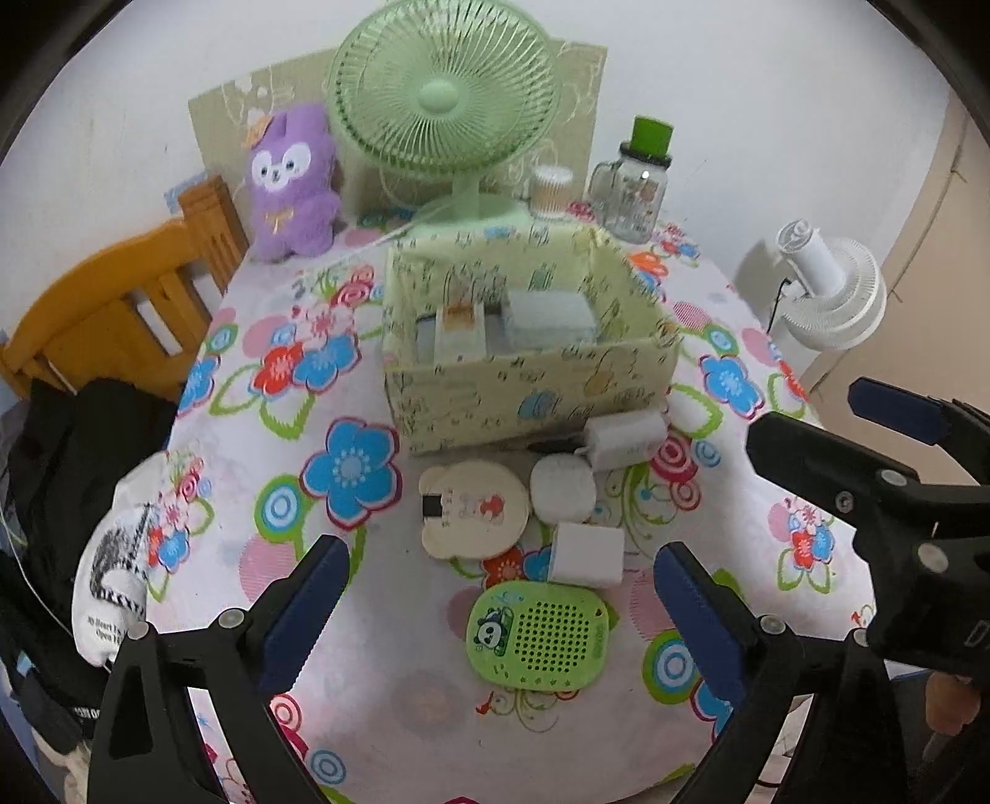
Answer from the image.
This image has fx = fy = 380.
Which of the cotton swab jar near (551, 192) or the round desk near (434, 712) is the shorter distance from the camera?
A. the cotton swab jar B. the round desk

B.

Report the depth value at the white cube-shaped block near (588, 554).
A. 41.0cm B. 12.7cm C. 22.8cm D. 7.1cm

C.

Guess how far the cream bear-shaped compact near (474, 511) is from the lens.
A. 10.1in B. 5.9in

A.

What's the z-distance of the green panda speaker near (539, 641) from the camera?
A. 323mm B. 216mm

B.

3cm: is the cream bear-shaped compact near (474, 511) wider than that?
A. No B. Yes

B.

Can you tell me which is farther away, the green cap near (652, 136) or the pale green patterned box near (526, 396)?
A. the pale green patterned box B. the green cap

B.

